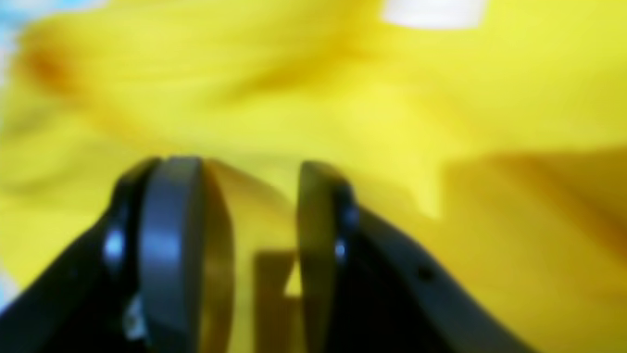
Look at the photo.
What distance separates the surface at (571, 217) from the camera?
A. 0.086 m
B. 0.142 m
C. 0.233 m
B.
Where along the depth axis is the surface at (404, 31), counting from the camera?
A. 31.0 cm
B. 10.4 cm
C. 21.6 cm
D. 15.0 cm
D.
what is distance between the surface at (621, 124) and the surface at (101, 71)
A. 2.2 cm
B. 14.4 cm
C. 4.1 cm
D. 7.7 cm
B.
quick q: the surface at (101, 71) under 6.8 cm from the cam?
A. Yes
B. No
B.
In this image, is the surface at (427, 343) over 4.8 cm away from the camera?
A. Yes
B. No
A.
